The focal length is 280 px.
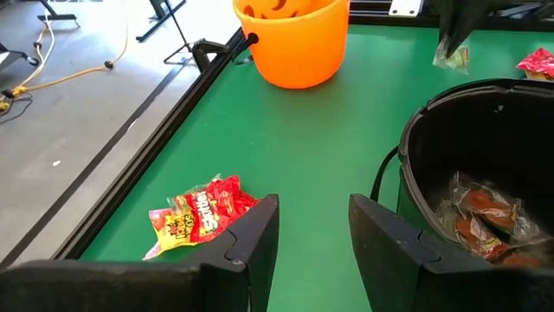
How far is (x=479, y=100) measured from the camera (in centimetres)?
24.1

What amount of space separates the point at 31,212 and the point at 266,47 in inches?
69.85

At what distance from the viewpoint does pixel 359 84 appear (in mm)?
446

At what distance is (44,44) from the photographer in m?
2.705

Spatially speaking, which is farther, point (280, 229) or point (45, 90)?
point (45, 90)

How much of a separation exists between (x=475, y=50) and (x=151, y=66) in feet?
7.300

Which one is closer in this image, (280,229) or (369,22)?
(280,229)

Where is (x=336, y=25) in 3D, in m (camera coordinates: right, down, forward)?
(0.077, -0.181, 0.380)

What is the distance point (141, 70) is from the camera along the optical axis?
2156 millimetres

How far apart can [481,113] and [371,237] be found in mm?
238

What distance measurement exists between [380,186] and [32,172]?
2105 millimetres

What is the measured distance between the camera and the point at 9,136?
1939 mm

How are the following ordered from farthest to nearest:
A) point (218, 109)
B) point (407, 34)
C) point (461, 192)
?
1. point (407, 34)
2. point (218, 109)
3. point (461, 192)

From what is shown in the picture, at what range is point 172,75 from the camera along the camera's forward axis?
2038 millimetres

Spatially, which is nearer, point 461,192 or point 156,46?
point 461,192

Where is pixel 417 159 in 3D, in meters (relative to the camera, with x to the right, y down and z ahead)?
(0.124, 0.000, 0.250)

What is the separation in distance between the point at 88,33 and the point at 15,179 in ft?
5.570

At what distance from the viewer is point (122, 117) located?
1852mm

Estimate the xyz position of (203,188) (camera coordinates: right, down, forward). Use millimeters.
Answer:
(-95, 37, 352)

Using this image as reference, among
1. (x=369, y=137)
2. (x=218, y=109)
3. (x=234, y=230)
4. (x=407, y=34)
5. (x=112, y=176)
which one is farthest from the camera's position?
(x=112, y=176)

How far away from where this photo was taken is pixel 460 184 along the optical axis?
0.987 ft

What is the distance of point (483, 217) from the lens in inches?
11.05

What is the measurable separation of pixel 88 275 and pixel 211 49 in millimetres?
568
